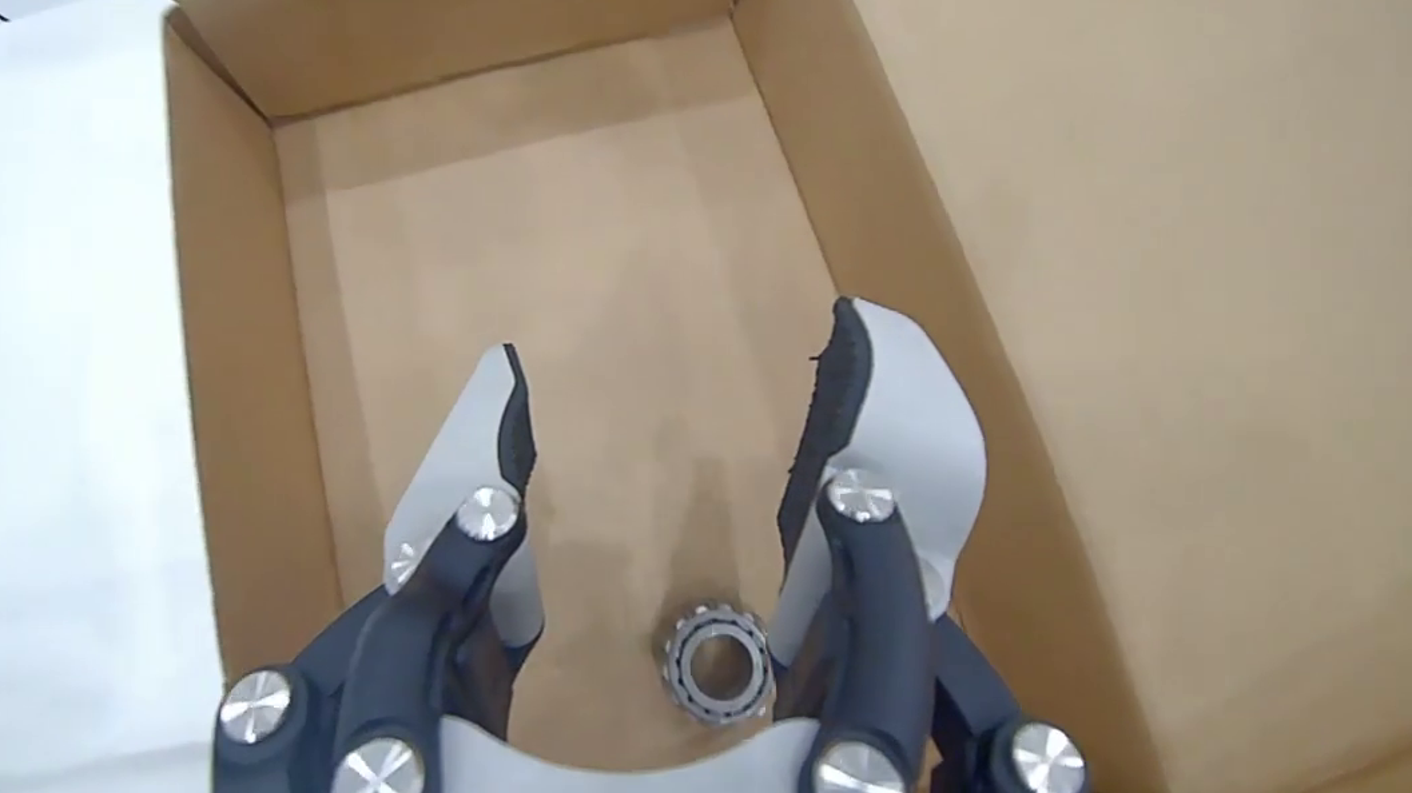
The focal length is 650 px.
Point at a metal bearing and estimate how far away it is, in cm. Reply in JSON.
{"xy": [715, 676], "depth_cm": 19.9}
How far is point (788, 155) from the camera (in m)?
0.253
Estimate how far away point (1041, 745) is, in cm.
6.8
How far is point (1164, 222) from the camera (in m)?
0.169
